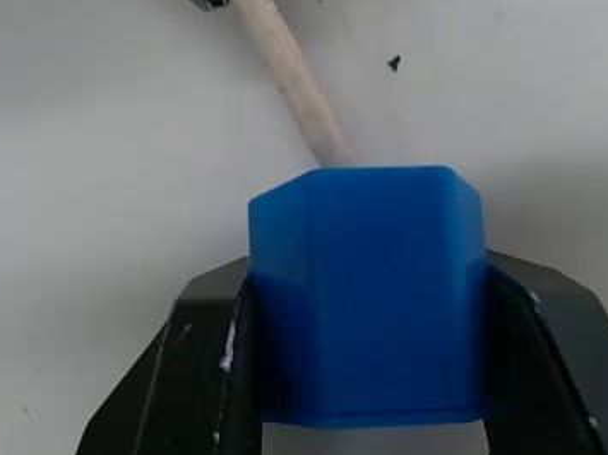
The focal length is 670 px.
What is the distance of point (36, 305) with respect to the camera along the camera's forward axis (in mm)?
96

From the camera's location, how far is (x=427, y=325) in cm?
7.5

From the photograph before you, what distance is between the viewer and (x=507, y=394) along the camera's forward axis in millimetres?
77

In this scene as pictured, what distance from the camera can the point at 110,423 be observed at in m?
0.064

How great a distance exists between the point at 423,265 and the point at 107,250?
0.046 m

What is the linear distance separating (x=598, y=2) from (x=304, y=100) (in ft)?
0.149

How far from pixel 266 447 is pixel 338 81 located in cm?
5.1

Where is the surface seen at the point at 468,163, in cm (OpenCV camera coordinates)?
(2.3, -0.9, 9.4)

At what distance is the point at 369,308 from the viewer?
76 millimetres

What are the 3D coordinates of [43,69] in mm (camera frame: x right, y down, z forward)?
(-39, -24, 100)

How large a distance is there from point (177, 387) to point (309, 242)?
0.022 meters

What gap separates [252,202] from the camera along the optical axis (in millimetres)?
90

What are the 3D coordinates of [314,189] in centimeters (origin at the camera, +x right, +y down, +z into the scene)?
(0.1, -0.4, 7.8)

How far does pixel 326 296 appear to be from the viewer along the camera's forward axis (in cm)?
7.6

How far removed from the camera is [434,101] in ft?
0.313

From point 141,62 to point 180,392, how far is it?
0.054m

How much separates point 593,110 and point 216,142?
5.4cm

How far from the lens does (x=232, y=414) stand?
0.067 metres
